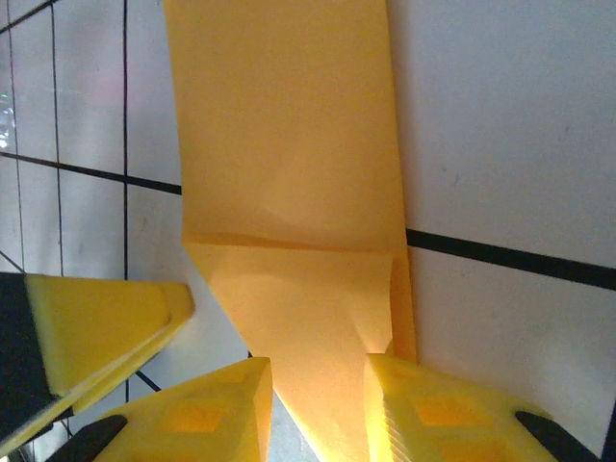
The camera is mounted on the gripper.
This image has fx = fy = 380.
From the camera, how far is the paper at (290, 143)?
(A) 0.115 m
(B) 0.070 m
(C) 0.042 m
(A) 0.115 m
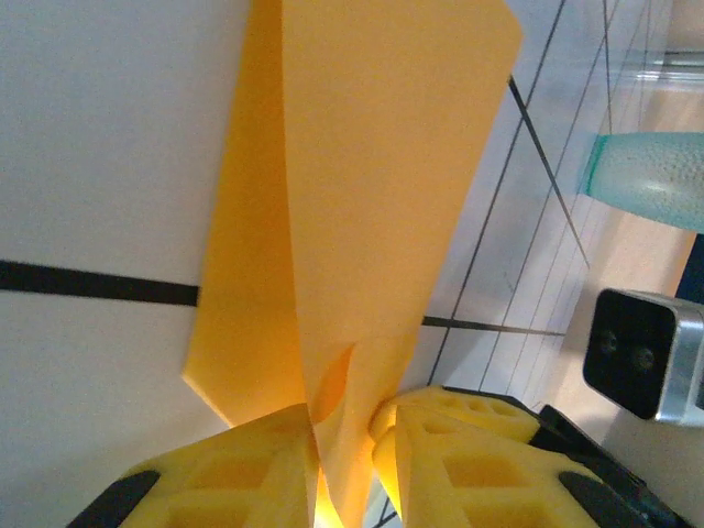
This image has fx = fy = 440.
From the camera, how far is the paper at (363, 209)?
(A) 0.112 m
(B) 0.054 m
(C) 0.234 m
(A) 0.112 m
